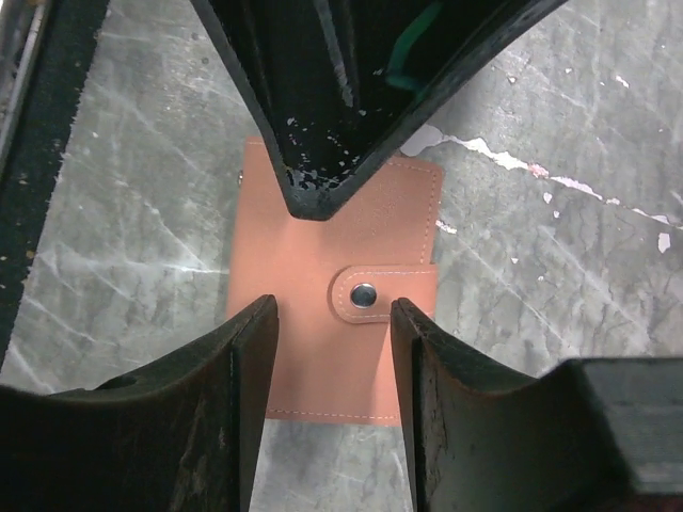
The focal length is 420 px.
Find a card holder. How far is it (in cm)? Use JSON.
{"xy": [335, 272], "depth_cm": 15.6}
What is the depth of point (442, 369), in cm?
7.9
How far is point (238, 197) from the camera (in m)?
0.17
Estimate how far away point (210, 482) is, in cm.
7.8
